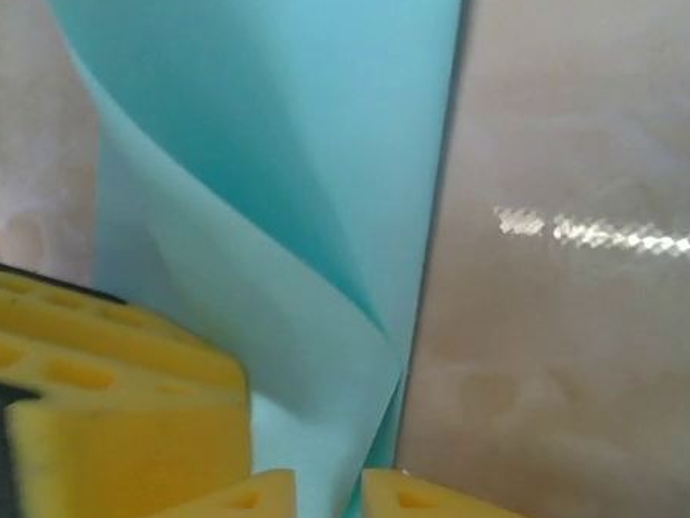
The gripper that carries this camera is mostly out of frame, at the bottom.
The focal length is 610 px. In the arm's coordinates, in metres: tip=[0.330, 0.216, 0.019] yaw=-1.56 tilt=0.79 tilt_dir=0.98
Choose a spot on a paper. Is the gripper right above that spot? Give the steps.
Paper: pixel (267, 84)
Spot straight below the gripper: (367, 479)
Gap right in the picture ≈ -0.020 m
Gap up in the picture ≈ 0.067 m
Picture right, in the arm's axes = (cos(yaw), sin(yaw)) = (cos(-1.56), sin(-1.56)) = (0.011, -1.000)
Picture up, in the arm's axes = (-sin(yaw), cos(yaw)) = (1.000, 0.011)
Move = gap right × picture right + gap up × picture up = -0.020 × (0.011, -1.000) + 0.067 × (1.000, 0.011) = (0.067, 0.021) m
Goal = tip + move = (0.330, 0.216) + (0.067, 0.021) = (0.397, 0.237) m
Distance to move = √(0.067² + 0.021²) = 0.070 m
Lined up (within 0.02 m)? 0.070 ≥ 0.02, so no
